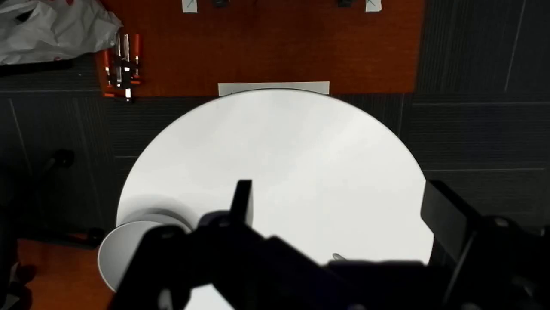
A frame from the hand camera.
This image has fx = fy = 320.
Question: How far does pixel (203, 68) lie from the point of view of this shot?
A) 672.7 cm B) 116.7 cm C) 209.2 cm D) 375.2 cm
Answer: B

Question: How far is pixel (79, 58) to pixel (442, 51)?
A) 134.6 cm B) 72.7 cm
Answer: A

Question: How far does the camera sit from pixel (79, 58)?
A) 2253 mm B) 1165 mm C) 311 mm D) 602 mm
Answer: B

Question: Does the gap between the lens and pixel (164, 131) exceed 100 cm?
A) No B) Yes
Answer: A

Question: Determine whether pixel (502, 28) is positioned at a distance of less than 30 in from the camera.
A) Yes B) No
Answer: B

